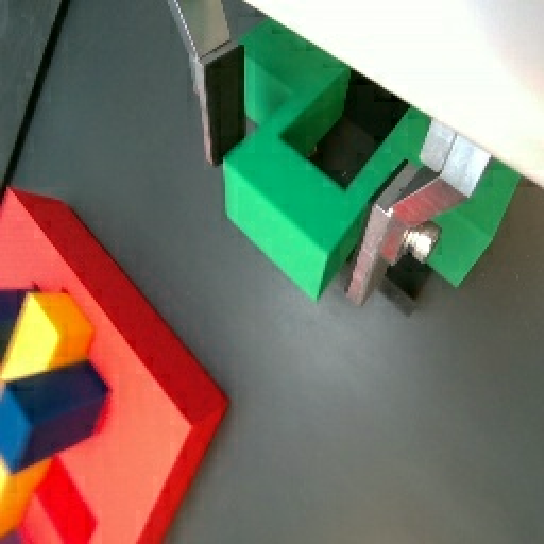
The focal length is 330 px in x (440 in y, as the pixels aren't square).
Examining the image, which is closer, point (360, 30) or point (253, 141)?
point (360, 30)

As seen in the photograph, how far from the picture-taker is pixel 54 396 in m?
0.209

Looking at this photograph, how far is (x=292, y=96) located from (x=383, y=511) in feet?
0.663

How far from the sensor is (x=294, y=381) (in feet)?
0.790

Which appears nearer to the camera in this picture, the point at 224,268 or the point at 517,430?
the point at 517,430

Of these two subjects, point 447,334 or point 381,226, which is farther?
point 447,334

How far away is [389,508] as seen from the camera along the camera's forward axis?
0.704 ft

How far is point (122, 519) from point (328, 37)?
25.6cm

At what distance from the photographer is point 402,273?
20.9 centimetres

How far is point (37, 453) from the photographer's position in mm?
202

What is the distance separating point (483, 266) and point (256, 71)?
161 mm

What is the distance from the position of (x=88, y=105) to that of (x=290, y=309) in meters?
0.255

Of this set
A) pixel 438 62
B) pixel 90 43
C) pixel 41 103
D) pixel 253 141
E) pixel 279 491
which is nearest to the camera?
pixel 438 62

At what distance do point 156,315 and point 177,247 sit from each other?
47 millimetres

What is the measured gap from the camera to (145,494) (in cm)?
22.3

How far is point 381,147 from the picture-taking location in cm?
16.7

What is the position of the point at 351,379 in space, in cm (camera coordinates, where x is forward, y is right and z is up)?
(22.5, 5.8, -5.3)

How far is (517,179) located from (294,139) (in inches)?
4.42

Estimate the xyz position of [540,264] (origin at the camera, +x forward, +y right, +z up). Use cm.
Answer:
(18.7, 15.6, 0.4)

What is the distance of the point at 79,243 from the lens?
11.41 inches

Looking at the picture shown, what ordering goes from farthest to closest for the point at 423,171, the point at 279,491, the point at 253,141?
the point at 279,491, the point at 253,141, the point at 423,171

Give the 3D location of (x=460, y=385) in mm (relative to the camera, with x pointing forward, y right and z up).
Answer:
(201, 118, -51)

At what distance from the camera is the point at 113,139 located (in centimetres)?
31.2
